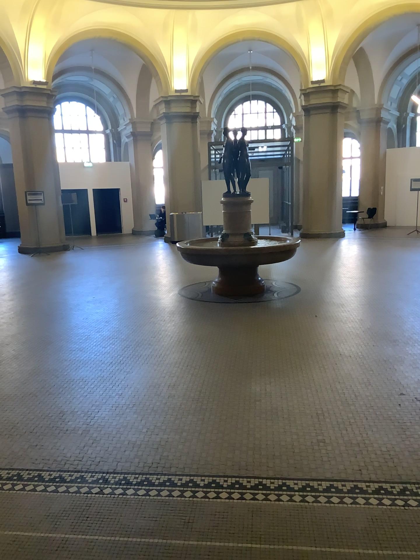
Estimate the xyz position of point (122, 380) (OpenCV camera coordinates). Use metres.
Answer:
(-0.73, 0.90, 3.91)

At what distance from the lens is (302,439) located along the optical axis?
9.48ft

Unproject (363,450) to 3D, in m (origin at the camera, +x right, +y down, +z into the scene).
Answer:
(0.91, 1.04, 2.73)

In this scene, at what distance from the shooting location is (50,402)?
3539mm

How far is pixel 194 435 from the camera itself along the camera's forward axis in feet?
9.80

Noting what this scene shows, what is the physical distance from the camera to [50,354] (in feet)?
15.0

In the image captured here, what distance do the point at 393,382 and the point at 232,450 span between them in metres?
1.59

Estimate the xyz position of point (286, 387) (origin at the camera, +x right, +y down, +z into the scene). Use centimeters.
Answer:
(62, 90, 369)

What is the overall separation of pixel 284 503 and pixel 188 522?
0.49m

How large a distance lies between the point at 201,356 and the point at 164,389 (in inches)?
30.4

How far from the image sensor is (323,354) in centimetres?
436

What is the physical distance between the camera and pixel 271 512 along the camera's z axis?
7.38ft

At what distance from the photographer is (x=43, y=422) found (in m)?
3.24

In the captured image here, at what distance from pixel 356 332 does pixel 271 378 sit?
4.95 feet

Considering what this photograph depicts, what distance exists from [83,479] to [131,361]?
6.02 feet

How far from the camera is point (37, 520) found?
87.8 inches

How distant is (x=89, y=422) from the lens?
3.21m
